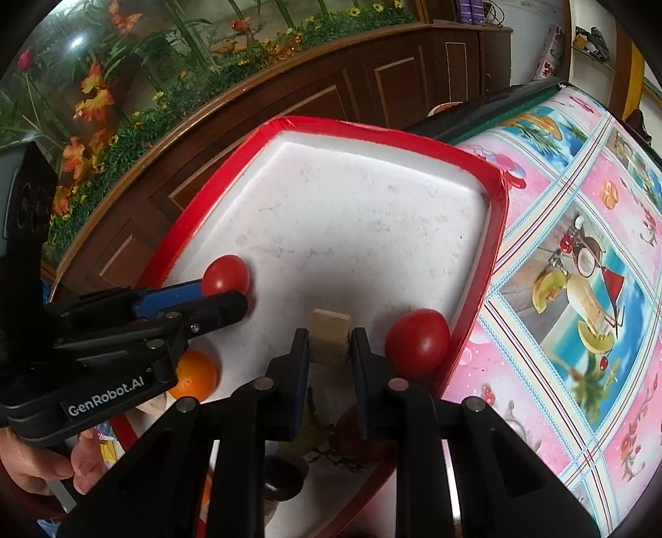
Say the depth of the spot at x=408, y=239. Approximately 14.7 cm.
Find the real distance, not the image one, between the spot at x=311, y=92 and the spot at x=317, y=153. Approximately 68.0 cm.
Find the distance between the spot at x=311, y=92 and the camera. Approximately 67.6 cm.
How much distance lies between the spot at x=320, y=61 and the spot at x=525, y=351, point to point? Approximately 87.7 cm.
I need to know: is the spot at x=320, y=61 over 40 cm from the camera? Yes.
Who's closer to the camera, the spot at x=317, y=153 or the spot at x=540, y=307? The spot at x=540, y=307.
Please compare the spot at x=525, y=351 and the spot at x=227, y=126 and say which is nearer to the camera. The spot at x=525, y=351.
